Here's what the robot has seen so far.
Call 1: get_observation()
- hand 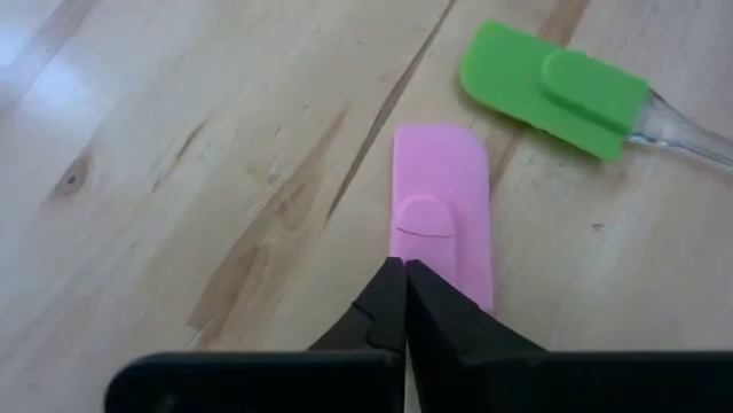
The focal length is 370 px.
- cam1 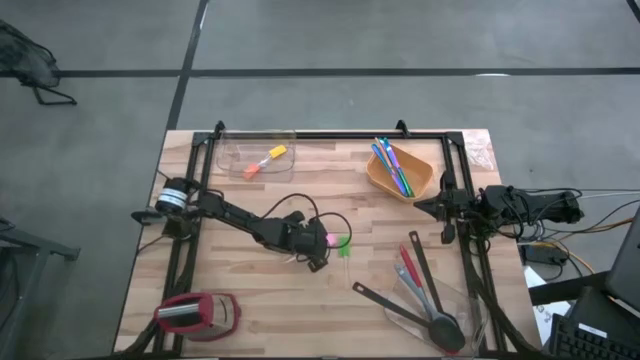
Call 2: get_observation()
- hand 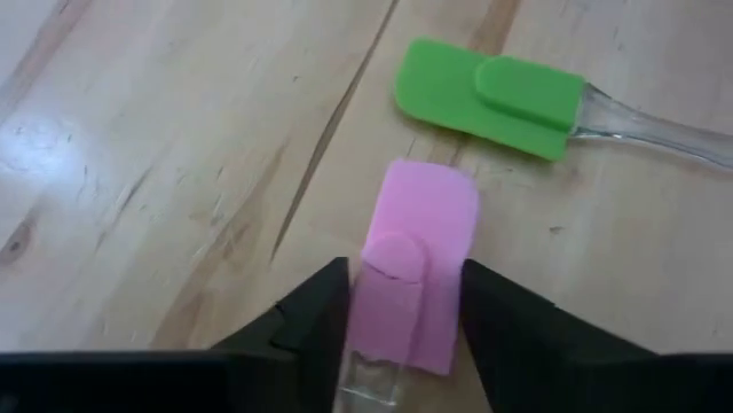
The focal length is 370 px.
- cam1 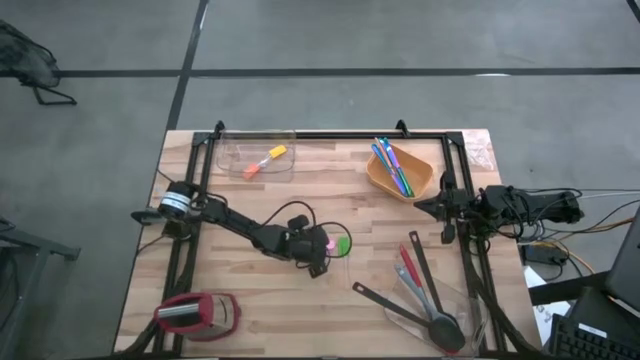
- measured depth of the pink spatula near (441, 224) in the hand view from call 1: 11 cm.
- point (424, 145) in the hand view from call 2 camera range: 12 cm.
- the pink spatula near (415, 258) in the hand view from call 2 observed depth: 10 cm.
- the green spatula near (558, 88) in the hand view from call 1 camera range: 12 cm.
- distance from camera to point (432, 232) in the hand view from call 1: 11 cm.
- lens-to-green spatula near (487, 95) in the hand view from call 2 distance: 11 cm.
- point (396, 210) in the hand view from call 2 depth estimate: 11 cm.
